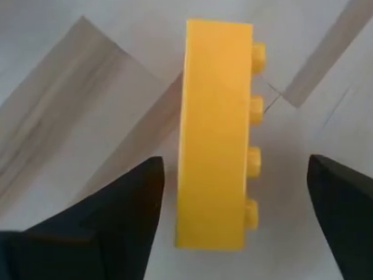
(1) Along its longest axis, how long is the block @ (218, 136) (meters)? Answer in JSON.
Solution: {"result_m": 0.063}
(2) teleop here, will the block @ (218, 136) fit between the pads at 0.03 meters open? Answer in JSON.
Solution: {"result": true}
